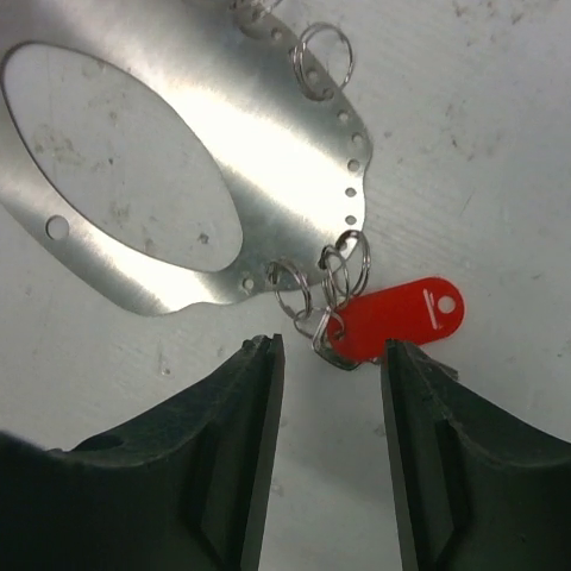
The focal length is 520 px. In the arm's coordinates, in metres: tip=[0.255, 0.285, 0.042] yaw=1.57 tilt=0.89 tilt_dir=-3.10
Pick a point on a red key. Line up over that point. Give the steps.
Red key: at (414, 312)
Going straight down, the gripper lands at: (339, 337)
Offset right in the image ≈ 0.026 m
Offset up in the image ≈ 0.009 m
Image right, in the arm's axes = (cos(yaw), sin(yaw)) = (cos(1.57), sin(1.57)) = (0.001, 1.000)
Image up, in the arm's axes = (-sin(yaw), cos(yaw)) = (-1.000, 0.001)
Move = offset right · image right + offset up · image up = 0.026 · (0.001, 1.000) + 0.009 · (-1.000, 0.001) = (-0.009, 0.026) m
Goal = tip + move = (0.255, 0.285) + (-0.009, 0.026) = (0.246, 0.311) m
Length of the move = √((-0.009)² + 0.026²) = 0.028 m
Lined up to begin with (within 0.02 m)? 0.028 ≥ 0.02, so no
